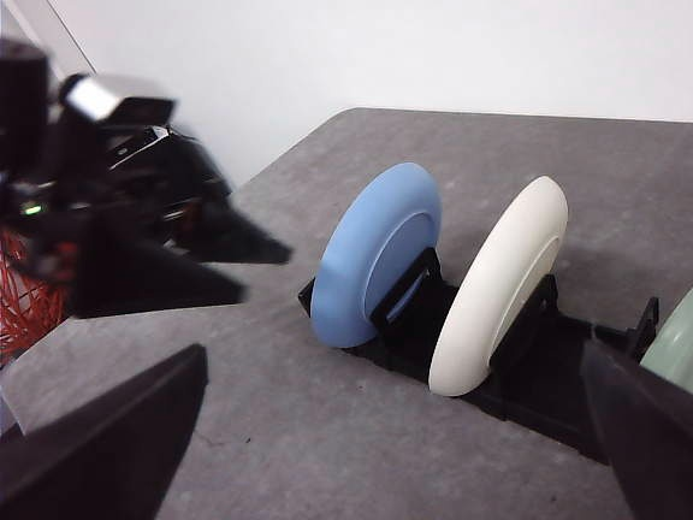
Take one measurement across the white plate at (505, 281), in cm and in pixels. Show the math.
Actual size: about 18.1 cm
Edge pixels: (435, 393), (559, 186)
Apparent size = sqrt((559 - 435)^2 + (393 - 186)^2) = 241 px
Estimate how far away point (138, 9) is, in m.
1.42
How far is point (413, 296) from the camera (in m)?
0.57
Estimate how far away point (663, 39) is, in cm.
67.0
